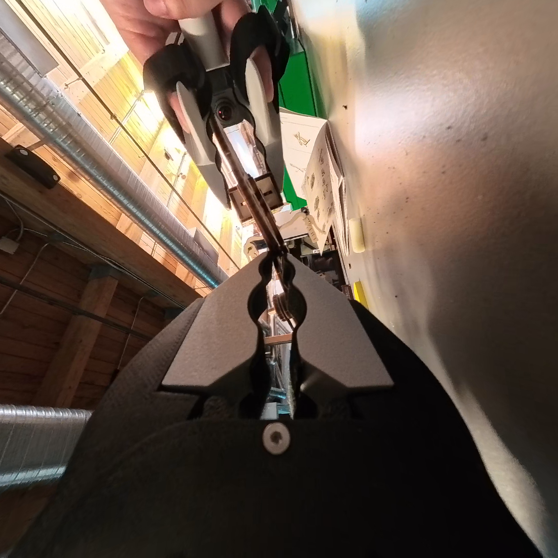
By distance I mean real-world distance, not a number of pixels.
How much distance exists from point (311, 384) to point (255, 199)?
11.0cm

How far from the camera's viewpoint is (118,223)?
127.74 inches

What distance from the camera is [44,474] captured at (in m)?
1.595

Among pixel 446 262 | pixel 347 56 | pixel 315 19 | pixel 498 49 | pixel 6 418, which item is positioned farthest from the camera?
pixel 6 418

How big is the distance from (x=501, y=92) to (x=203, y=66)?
0.201 m

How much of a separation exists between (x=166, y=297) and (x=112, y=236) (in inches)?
45.14

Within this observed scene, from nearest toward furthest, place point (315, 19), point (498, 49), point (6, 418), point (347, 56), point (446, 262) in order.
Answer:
point (498, 49)
point (446, 262)
point (347, 56)
point (315, 19)
point (6, 418)

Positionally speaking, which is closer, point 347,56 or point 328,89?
point 347,56

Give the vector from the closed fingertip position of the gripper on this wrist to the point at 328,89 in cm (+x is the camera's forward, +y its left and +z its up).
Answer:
(6.6, -4.6, 16.1)

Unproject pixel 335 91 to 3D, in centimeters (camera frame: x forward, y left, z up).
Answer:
(18.3, -4.4, 14.6)

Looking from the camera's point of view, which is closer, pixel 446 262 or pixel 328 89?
pixel 446 262

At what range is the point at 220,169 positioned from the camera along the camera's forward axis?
18.8 cm

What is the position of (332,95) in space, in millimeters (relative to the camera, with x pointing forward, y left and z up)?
(196, -45, 154)

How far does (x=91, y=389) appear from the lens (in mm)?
2510

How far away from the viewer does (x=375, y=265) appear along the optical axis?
16.9 centimetres

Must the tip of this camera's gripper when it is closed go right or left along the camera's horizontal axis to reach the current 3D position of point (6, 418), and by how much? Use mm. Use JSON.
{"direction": "left", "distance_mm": 1684}

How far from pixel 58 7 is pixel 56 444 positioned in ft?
16.647

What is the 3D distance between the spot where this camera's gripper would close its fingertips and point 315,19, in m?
0.225

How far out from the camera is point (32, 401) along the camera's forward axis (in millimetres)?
2043

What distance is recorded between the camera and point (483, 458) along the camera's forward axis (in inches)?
2.53

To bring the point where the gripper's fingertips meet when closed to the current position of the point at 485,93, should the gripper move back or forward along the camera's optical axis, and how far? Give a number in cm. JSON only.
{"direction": "back", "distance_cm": 11.4}

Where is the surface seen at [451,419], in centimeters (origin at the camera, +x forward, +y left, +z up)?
(5.8, -4.2, -3.5)

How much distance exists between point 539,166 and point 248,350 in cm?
7.2

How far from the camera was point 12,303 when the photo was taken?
2.041 meters

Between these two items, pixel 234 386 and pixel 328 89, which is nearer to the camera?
pixel 234 386

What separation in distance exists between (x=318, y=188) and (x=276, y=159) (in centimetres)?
13.8

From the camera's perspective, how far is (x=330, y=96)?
8.17 inches
